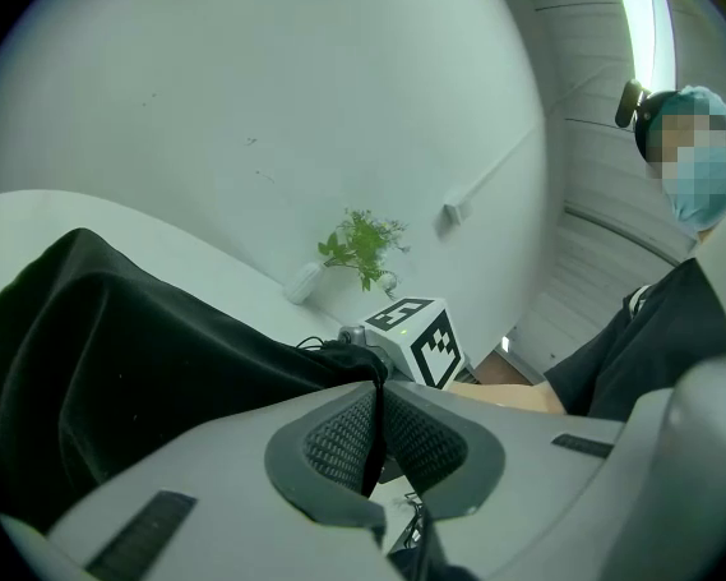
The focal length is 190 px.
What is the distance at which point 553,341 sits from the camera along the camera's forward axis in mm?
2308

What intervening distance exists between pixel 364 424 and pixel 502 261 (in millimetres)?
1265

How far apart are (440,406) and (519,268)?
1622 mm

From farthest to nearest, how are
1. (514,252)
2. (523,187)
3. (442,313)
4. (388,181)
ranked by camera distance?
(514,252) → (523,187) → (388,181) → (442,313)

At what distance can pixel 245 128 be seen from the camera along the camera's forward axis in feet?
0.983

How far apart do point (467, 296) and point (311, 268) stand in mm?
888

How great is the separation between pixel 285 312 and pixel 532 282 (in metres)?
2.186

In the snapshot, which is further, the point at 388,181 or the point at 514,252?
the point at 514,252

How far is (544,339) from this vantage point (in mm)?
2453

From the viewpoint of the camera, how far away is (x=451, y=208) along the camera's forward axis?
0.607 meters

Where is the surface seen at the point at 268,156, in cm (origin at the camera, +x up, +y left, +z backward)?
(29.1, 20.9, -35.1)

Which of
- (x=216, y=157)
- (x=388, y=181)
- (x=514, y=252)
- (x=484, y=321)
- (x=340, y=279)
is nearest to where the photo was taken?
(x=216, y=157)

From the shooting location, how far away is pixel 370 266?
1.442ft

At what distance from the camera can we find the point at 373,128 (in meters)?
0.401

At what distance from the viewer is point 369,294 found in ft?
2.192

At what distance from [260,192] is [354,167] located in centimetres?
23.1

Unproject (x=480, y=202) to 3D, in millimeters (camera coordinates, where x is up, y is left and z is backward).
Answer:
(373, -488, -683)

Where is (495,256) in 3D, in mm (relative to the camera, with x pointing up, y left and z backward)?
(196, -743, -935)

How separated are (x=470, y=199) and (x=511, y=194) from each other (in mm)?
407

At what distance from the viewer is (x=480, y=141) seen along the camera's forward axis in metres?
0.530

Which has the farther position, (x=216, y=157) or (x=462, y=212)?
(x=462, y=212)

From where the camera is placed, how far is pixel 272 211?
0.414m

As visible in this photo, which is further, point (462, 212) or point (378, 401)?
point (462, 212)
